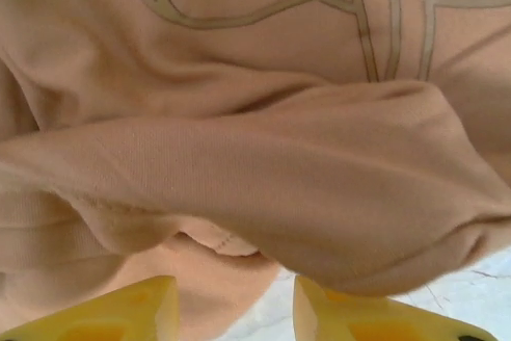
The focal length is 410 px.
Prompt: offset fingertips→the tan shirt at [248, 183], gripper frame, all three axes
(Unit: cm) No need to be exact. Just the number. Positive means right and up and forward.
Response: [0, 3, 0]

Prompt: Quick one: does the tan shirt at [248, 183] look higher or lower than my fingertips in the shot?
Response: higher

